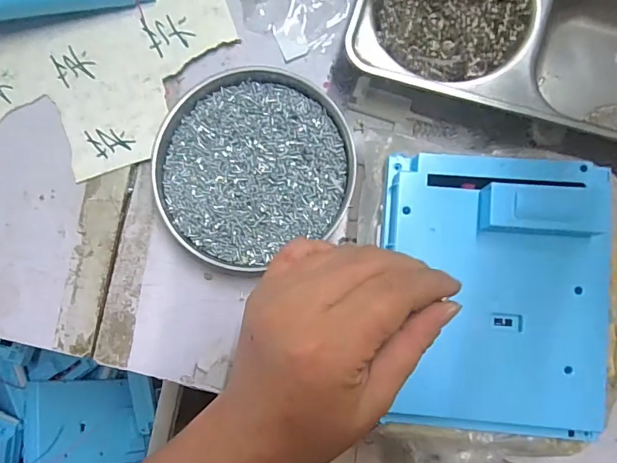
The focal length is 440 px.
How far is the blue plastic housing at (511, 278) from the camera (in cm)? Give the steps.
Endpoints: (495, 156), (495, 432)
Actual size ~ 15.6 cm
Size in the image = 432 - 156 = 276 px
Depth = focal length * actual size / size in the image = 440 * 15.6 / 276 = 24.9 cm
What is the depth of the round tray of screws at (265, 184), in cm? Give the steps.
Endpoints: (252, 68), (252, 274)
Actual size ~ 14.6 cm
Size in the image = 274 - 68 = 206 px
Depth = focal length * actual size / size in the image = 440 * 14.6 / 206 = 31.2 cm
